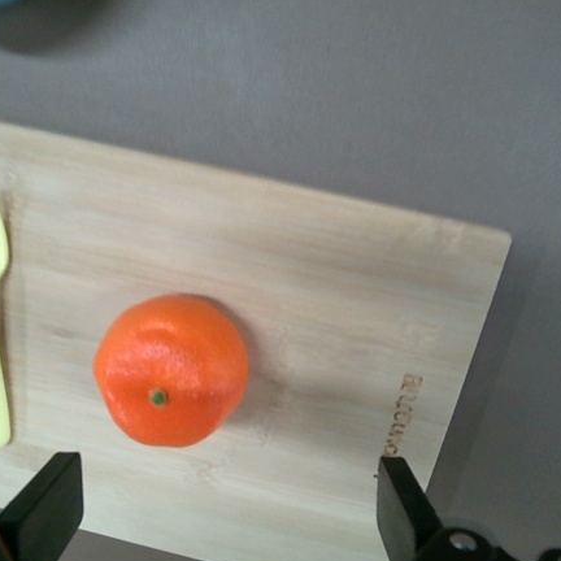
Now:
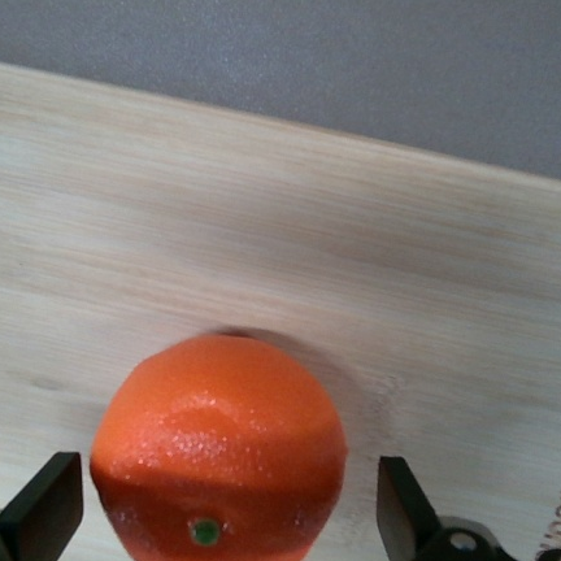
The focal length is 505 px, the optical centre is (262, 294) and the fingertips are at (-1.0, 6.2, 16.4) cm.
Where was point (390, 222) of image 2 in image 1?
[277, 227]
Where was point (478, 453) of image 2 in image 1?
[341, 377]
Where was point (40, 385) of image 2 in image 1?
[60, 334]
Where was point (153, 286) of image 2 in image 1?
[134, 267]
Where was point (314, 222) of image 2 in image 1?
[233, 227]
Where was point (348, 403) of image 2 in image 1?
[257, 343]
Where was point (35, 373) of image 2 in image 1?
[56, 326]
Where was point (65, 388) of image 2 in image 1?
[76, 336]
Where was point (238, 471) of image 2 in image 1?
[178, 364]
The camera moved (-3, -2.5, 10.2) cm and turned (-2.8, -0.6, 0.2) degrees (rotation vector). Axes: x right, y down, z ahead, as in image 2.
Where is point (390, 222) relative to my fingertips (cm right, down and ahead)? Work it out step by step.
In image 1: (277, 227)
Lens distortion: small
Corrected for the turn = (277, 227) rotated by (2.8, 0.6, -0.2) degrees = (282, 202)
Parallax in x = 282 - 390 = -108 px
Pixels from centre = 282 - 262 = 20 px
Depth = (focal length · move right - pixels from centre · move ahead) / parallax = (505 · (-3) - 20 · 10.2) / (-108) = (-1515 - 204) / (-108) = -1719 / (-108) = 15.9 cm
Right of the camera = (x - centre x) · depth / focal length = (390 - 262) · 15.9 / 505 = 4.0 cm
Down from the camera = (y - centre y) · depth / focal length = (222 - 294) · 15.9 / 505 = -2.3 cm
Offset = (right, down, depth) - fingertips = (4.0, -2.3, 15.9) - (-1.0, 6.2, 16.4) = (5.0, -8.5, -0.5) cm
Between the fingers? no
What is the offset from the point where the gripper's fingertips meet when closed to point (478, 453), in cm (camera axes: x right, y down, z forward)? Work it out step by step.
In image 1: (341, 377)
Lens distortion: small
Corrected for the turn = (341, 377) rotated by (2.8, 0.6, -0.2) degrees = (346, 352)
Parallax in x = 346 - 478 = -132 px
Pixels from centre = 346 - 262 = 84 px
Depth = (focal length · move right - pixels from centre · move ahead) / parallax = (505 · (-3) - 84 · 10.2) / (-132) = (-1515 - 856.8) / (-132) = -2371.8 / (-132) = 18.0 cm
Right of the camera = (x - centre x) · depth / focal length = (478 - 262) · 18.0 / 505 = 7.7 cm
Down from the camera = (y - centre y) · depth / focal length = (453 - 294) · 18.0 / 505 = 5.7 cm
Offset = (right, down, depth) - fingertips = (7.7, 5.7, 18.0) - (-1.0, 6.2, 16.4) = (8.7, -0.5, 1.6) cm
Between the fingers? no
